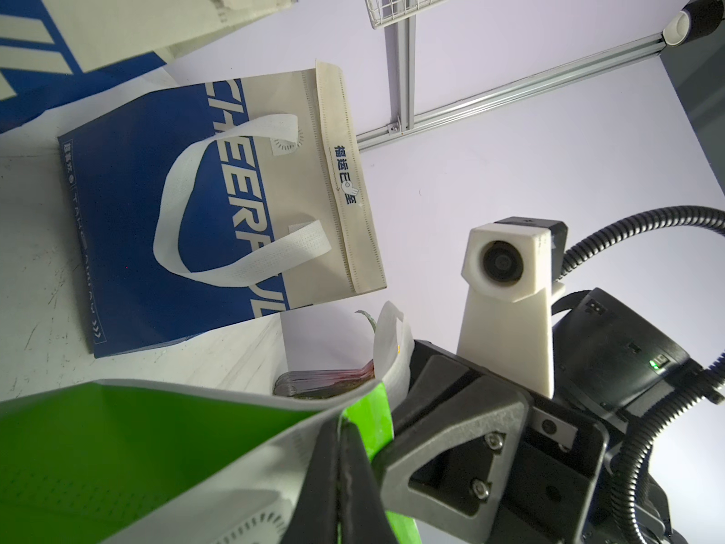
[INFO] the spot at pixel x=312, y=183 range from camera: 0.26 metres
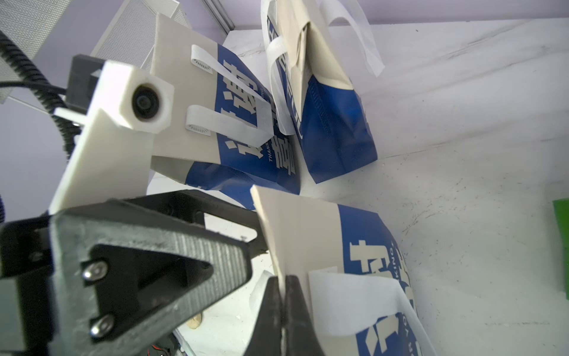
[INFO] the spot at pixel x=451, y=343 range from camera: 0.24 metres
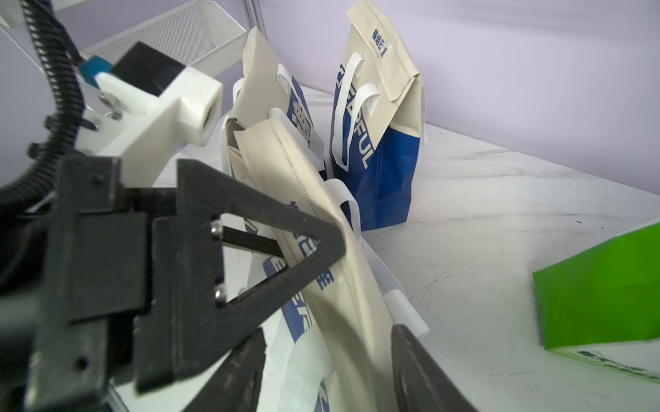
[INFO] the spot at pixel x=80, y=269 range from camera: 0.06 metres
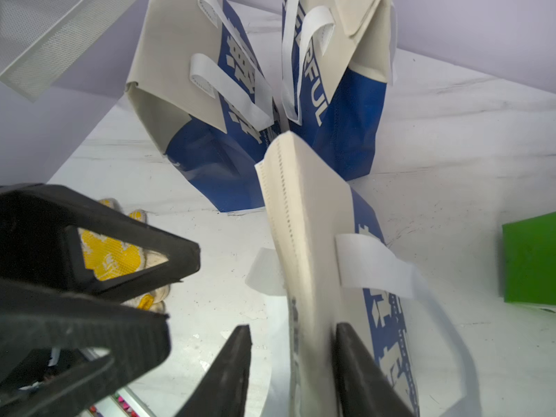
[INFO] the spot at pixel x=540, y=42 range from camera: 0.34 metres
